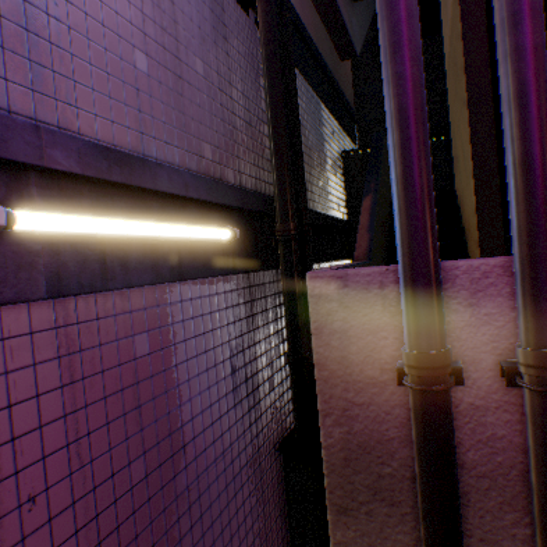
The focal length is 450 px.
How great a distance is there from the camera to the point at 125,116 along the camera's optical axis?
2689 mm

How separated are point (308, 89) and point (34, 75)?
5.80 m

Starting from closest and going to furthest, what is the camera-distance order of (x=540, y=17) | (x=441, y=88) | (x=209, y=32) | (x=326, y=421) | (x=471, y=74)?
(x=540, y=17), (x=326, y=421), (x=209, y=32), (x=471, y=74), (x=441, y=88)

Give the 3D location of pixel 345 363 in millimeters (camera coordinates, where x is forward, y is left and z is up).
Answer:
(2822, -455, -572)

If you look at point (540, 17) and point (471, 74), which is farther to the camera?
point (471, 74)

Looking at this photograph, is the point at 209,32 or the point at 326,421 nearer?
the point at 326,421

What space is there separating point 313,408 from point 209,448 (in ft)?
6.67

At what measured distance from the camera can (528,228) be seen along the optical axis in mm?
2070

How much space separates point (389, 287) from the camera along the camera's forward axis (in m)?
2.71

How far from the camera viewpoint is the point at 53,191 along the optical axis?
2.10m

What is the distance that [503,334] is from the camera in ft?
8.25

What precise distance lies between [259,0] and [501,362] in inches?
162

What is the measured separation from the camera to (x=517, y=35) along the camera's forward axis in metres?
2.04

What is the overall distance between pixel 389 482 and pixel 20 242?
246 centimetres

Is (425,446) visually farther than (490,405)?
No

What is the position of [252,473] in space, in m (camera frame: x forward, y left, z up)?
(4.03, 0.19, -1.81)

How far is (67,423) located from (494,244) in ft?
15.0

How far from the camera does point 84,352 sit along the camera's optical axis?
222 centimetres

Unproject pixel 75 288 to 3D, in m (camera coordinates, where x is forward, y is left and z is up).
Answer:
(2.18, 0.98, -0.08)

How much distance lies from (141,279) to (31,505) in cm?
127

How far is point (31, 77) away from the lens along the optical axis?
2.05m

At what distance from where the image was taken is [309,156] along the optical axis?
6.96 m

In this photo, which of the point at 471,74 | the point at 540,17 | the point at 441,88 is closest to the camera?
the point at 540,17
